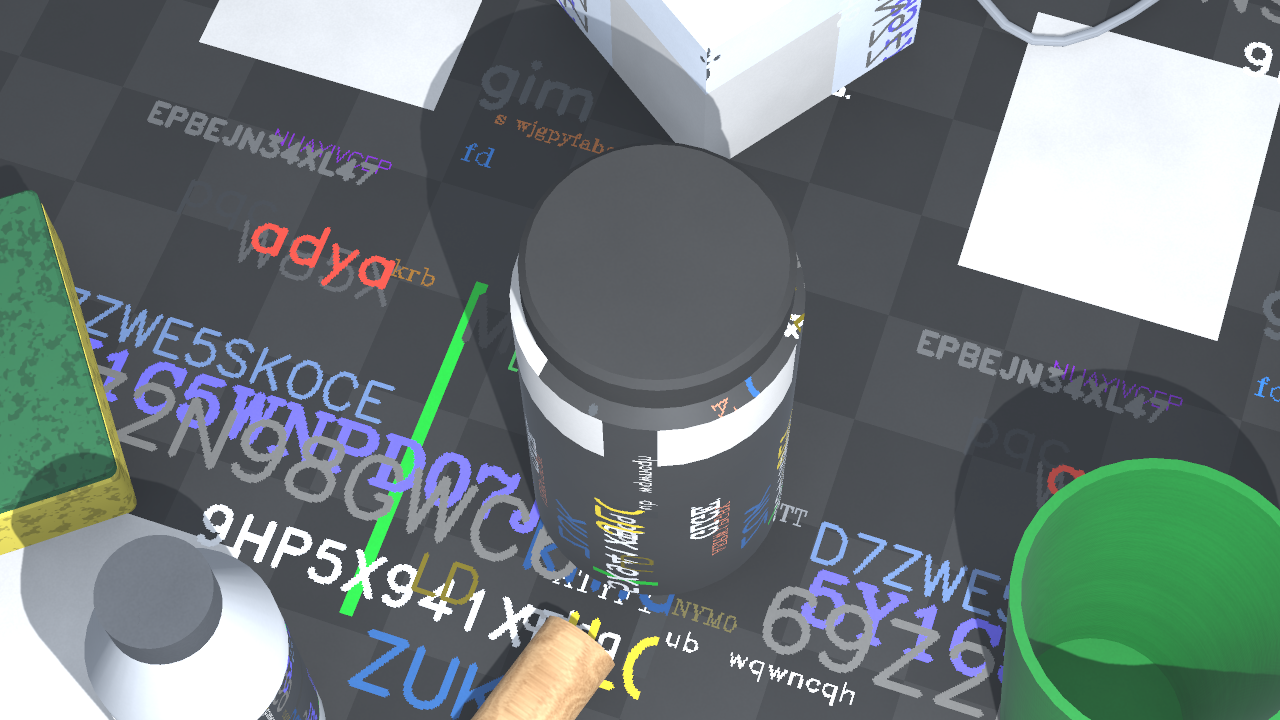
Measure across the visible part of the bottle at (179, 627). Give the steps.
Real size: about 5.2 cm
Edge pixels: (87, 627), (287, 627)
Size in the image = 287 - 87 = 200 px
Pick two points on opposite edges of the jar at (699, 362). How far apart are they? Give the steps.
Real size: about 7.6 cm
Edge pixels: (520, 386), (799, 349)
Size in the image = sqrt((799 - 520)^2 + (386 - 349)^2) = 281 px
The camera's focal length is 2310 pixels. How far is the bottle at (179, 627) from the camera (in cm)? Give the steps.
Depth = focal length * real size / size in the image = 2310 * 5.2 / 200 = 60.1 cm
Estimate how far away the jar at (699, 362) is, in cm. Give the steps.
Depth = focal length * real size / size in the image = 2310 * 7.6 / 281 = 62.5 cm
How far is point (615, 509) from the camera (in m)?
0.64
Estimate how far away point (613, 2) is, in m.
0.75
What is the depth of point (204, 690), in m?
0.59
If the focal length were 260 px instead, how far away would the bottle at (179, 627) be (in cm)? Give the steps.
Depth = focal length * real size / size in the image = 260 * 5.2 / 200 = 6.8 cm
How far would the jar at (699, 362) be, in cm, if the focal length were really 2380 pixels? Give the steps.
Depth = focal length * real size / size in the image = 2380 * 7.6 / 281 = 64.4 cm
